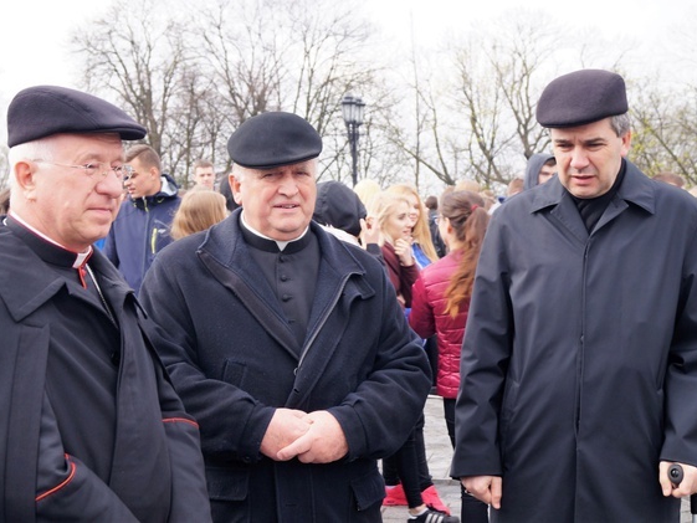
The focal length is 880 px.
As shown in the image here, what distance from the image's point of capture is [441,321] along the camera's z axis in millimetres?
5391

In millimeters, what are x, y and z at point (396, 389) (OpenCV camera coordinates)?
(177, 468, 3245)

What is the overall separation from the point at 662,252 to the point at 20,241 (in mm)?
2114

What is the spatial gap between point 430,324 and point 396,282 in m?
0.94

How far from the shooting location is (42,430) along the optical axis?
6.76 feet

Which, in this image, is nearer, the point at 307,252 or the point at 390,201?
the point at 307,252

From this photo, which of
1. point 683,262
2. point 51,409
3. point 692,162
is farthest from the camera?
point 692,162

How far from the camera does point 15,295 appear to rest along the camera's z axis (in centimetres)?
212

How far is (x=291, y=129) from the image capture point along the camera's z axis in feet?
10.5

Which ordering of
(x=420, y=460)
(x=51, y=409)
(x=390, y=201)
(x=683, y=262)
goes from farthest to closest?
(x=390, y=201) → (x=420, y=460) → (x=683, y=262) → (x=51, y=409)

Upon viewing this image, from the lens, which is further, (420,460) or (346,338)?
(420,460)

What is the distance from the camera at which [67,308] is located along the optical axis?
2.26 metres

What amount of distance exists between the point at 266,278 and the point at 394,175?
3393 centimetres

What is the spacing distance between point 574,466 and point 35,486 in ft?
6.15

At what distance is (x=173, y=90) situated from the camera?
114 ft

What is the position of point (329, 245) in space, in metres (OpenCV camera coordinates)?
(-0.07, -0.06, 3.45)

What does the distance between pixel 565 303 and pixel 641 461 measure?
589 millimetres

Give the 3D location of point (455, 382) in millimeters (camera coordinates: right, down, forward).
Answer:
(639, 722, 5328)

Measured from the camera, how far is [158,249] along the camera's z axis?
654cm

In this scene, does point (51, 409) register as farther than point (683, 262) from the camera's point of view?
No

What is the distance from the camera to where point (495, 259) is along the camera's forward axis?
3.33m

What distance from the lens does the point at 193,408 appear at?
9.97 ft

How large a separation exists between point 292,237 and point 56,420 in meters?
1.40
